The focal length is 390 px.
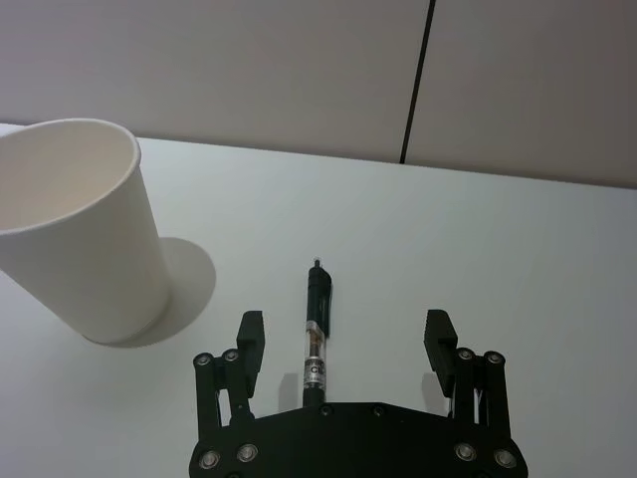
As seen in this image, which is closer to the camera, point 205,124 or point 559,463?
point 559,463

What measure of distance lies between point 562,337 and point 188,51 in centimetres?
36.4

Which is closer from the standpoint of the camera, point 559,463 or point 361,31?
point 559,463

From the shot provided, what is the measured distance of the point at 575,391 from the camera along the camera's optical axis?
22.9 cm

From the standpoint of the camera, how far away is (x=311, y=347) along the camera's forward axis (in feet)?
0.780

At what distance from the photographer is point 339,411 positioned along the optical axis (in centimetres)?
11.4

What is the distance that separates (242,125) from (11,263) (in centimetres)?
25.1

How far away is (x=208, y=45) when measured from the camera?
0.329 m

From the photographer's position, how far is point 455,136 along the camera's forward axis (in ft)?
1.165

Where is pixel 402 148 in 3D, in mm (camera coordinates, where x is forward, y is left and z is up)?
(375, -79, 86)

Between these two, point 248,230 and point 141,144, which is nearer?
point 248,230

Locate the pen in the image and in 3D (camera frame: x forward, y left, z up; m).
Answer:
[316, 329], at (0.244, 0.003, -0.056)

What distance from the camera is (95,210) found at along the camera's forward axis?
16.9 centimetres

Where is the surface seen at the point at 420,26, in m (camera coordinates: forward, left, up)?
(0.292, -0.075, 0.160)

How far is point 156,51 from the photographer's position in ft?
1.112

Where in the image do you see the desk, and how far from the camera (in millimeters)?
(518,258), 299 millimeters

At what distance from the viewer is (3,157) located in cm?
20.3

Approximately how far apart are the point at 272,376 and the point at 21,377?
148 millimetres

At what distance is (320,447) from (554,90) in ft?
1.074
